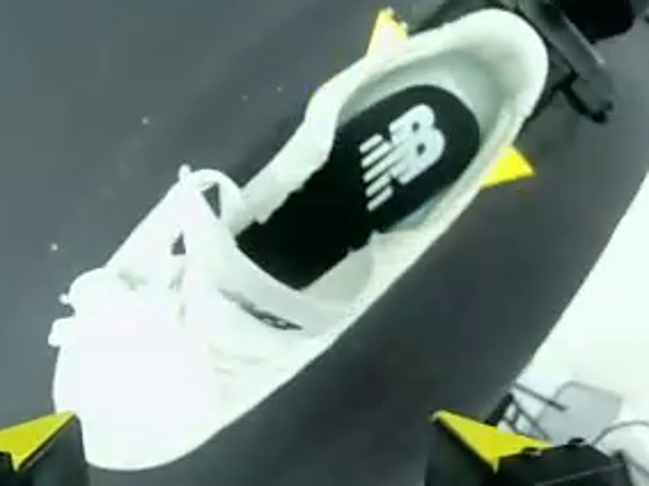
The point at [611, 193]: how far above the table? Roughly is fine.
Its height is 0 centimetres.
